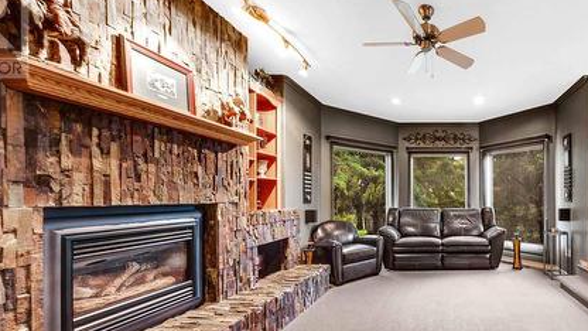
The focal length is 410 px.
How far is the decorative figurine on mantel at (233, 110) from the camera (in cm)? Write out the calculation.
Endpoints: (219, 119), (251, 119)
Actual size ≈ 25.7 cm
Apparent size = 251 - 219 = 32 px
Depth = focal length * actual size / apparent size = 410 * 25.7 / 32 = 329.3 cm
